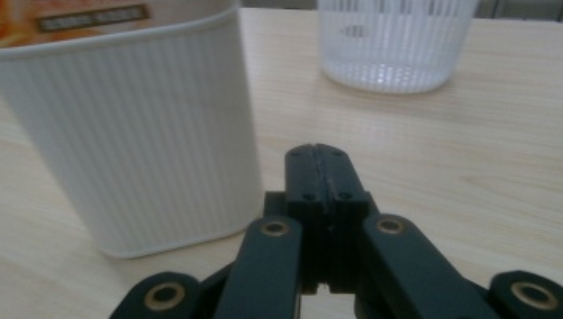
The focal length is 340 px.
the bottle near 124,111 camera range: 13.4 cm.
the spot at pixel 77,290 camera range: 17.6 cm.
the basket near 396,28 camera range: 26.3 cm.
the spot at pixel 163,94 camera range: 13.4 cm.
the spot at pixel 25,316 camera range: 16.7 cm.
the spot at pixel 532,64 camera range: 33.4 cm.
